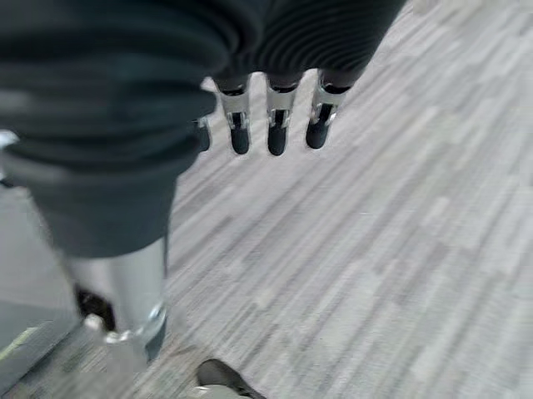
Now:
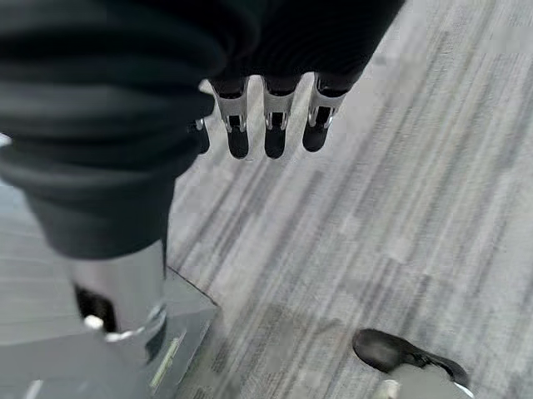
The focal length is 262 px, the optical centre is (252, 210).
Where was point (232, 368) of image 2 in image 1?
[83, 371]
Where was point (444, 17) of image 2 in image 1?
[353, 134]
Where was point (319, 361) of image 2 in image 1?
[165, 380]
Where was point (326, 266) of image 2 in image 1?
[203, 297]
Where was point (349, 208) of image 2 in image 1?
[241, 254]
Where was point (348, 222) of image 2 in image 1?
[235, 265]
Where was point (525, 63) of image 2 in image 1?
[393, 187]
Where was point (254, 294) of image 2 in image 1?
hidden
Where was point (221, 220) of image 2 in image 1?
hidden
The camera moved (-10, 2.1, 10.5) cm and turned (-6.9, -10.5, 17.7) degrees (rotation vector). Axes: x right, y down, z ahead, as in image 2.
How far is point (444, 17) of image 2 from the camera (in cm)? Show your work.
Match in image 1: (353, 134)
Lens distortion: small
With the camera's turn undone = (353, 134) rotated by (6.9, 10.5, -17.7) degrees = (381, 51)
Shift in x = 381 - 444 = -63 px
Pixels from centre = 381 - 252 = 129 px
Depth = (focal length * move right - pixels from centre * move ahead) / shift = (262 * (-10) - 129 * 10.5) / (-63) = (-2620 - 1354.5) / (-63) = -3974.5 / (-63) = 63.1 cm
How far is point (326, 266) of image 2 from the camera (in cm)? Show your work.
Match in image 1: (203, 297)
Lens distortion: small
With the camera's turn undone = (203, 297) rotated by (6.9, 10.5, -17.7) degrees = (274, 266)
Shift in x = 274 - 326 = -52 px
Pixels from centre = 274 - 252 = 22 px
Depth = (focal length * move right - pixels from centre * move ahead) / shift = (262 * (-10) - 22 * 10.5) / (-52) = (-2620 - 231) / (-52) = -2851 / (-52) = 54.8 cm
